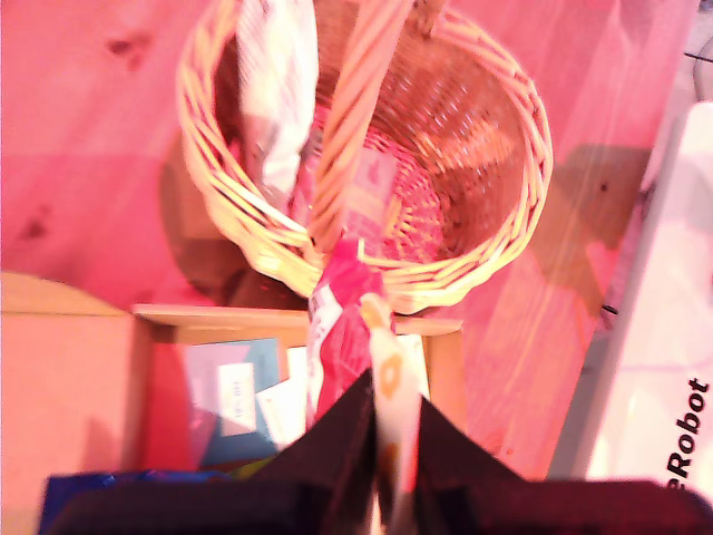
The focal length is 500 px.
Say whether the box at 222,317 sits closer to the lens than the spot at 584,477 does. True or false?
true
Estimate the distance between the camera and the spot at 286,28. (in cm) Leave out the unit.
23.3
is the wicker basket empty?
No, there are packets in it.
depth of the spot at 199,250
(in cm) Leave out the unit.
35.8
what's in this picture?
A gripper holds a pink and white packet over an open cardboard box, next to a wicker basket on a wooden surface.
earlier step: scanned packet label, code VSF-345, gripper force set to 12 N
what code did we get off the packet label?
VSF-345
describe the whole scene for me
A wicker basket with a twisted handle sits on a wooden surface and has a couple of packets inside. Below it is an open cardboard box with some flat items in it, and dark gripper fingers are holding a pink and white packet. A white object with black lettering is on the right.
